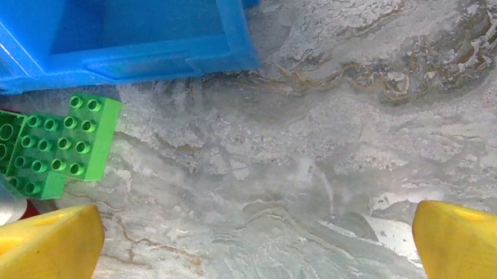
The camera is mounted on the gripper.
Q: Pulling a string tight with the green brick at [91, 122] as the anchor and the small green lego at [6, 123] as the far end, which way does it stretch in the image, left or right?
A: Left.
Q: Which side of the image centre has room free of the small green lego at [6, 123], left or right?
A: Right.
